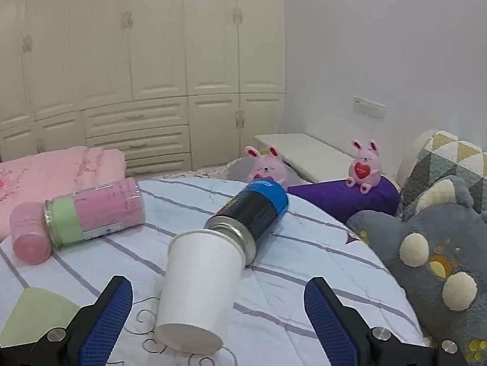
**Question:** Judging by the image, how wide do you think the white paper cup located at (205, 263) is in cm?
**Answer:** 5.7 centimeters

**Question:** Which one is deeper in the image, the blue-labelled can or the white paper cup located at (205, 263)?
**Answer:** the blue-labelled can

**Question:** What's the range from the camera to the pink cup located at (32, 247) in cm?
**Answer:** 27.8 centimeters

